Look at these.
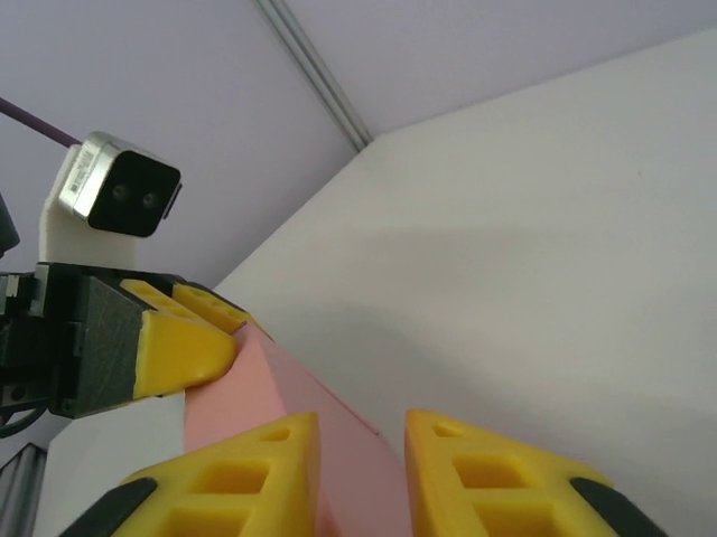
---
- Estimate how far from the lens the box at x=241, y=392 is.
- About 0.155 metres
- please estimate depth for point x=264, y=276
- About 0.560 metres
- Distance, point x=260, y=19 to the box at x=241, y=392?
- About 0.754 metres
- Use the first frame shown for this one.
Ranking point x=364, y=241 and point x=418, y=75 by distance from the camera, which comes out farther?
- Point x=418, y=75
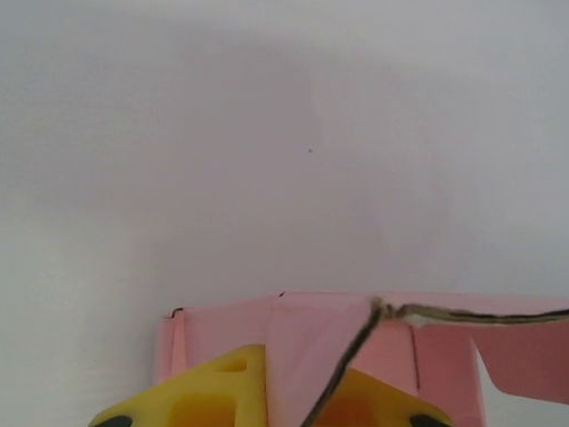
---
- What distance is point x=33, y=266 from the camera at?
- About 0.197 metres
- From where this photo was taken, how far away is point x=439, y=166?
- About 0.307 metres
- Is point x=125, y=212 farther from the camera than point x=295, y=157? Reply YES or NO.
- NO
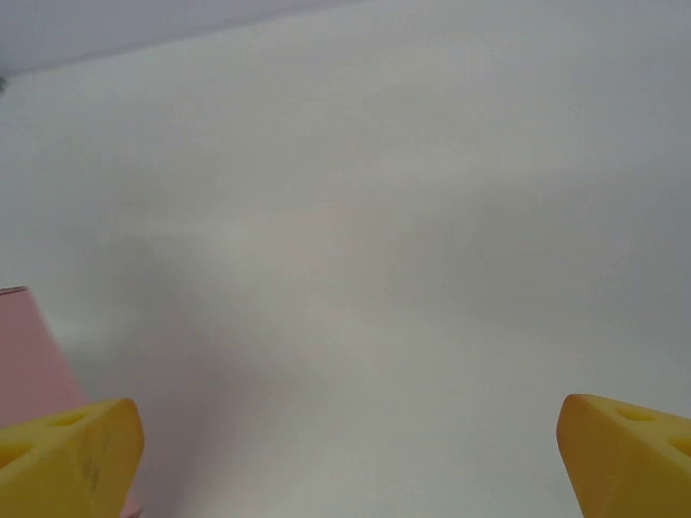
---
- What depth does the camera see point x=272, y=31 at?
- About 0.494 metres
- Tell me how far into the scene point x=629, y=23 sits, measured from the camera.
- About 0.335 metres
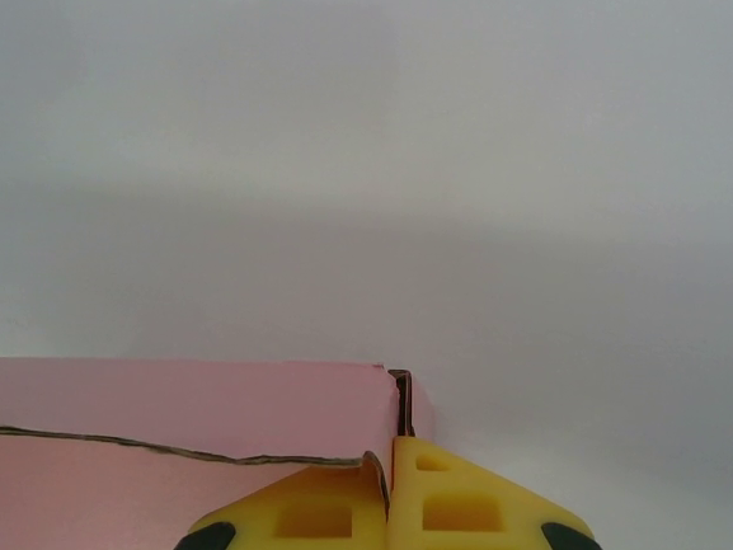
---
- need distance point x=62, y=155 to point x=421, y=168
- About 0.191 metres
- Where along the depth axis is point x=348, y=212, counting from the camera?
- About 0.227 metres
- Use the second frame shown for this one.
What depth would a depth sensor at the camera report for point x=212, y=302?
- About 0.224 metres
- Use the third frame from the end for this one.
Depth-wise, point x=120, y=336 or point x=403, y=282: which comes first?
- Point x=120, y=336
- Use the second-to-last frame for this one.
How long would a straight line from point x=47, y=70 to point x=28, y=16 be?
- About 0.099 metres
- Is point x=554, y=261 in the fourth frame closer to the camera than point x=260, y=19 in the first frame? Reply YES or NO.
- YES
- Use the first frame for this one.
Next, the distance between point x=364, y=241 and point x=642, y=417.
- About 0.325 metres
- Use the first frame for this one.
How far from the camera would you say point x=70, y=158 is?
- About 0.190 metres
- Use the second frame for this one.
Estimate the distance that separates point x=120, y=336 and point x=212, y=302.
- About 0.047 metres
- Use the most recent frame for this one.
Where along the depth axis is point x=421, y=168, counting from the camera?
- About 0.227 metres
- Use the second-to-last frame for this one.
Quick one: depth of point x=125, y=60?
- About 0.583 metres
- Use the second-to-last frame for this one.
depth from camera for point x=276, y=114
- About 0.427 metres
